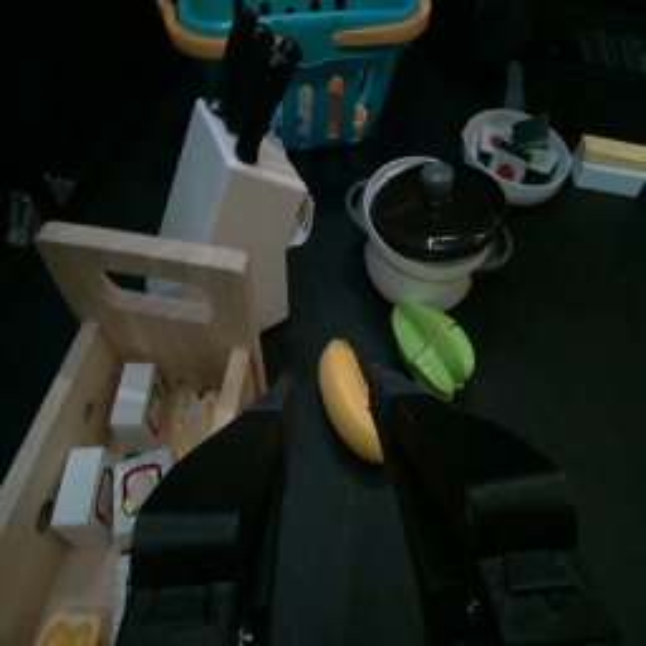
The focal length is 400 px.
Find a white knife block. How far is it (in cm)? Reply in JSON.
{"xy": [263, 210], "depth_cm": 25.4}
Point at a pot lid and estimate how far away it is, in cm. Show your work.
Position in the image: (435, 210)
Edge pixels: (369, 209), (505, 209)
Size in pixels = 505 - 369 = 136 px
True size: about 10.2 cm
Depth = focal length * true size / size in pixels = 400 * 10.2 / 136 = 30.0 cm
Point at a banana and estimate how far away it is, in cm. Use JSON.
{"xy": [341, 382], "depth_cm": 27.2}
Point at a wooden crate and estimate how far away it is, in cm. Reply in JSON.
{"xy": [210, 336], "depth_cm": 23.9}
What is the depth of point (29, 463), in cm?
20.1
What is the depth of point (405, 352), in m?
0.288
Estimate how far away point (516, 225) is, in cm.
38.5
